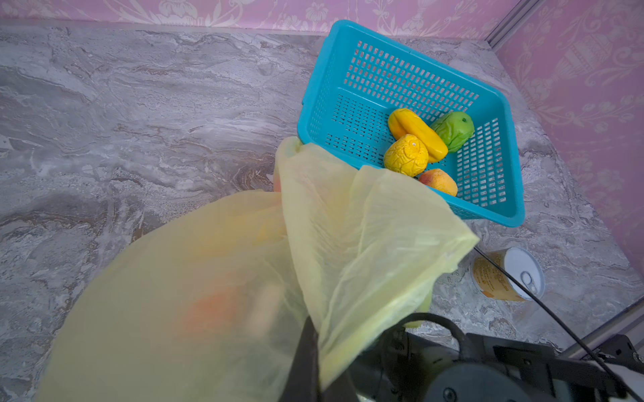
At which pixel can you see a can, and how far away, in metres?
(494, 281), 0.359 metres

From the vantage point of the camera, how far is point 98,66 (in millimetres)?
367

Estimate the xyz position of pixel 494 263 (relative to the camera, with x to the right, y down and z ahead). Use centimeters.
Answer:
(28.0, 10.0, 36.2)

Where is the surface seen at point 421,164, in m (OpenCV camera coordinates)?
(0.170, -0.051, 0.379)

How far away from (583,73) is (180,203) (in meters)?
0.945

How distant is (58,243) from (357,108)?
49.6 centimetres

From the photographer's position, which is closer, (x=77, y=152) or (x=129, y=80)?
(x=77, y=152)

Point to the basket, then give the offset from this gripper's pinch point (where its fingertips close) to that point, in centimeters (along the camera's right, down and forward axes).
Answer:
(314, 104), offset (-0.7, -17.2, 22.4)

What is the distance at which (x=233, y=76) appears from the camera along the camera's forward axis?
42.4cm

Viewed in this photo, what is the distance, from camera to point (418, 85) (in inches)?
17.42

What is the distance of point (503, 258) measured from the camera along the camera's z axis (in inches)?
13.95

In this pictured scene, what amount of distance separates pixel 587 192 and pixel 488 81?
0.354 m

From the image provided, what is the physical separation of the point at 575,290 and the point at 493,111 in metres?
0.366

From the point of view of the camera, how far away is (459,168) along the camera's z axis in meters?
0.459

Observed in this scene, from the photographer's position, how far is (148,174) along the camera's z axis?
328 millimetres

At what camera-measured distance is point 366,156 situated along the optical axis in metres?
0.431

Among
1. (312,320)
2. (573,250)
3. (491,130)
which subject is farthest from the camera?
(573,250)

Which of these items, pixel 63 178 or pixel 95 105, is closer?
pixel 63 178

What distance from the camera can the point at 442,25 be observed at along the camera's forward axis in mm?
633
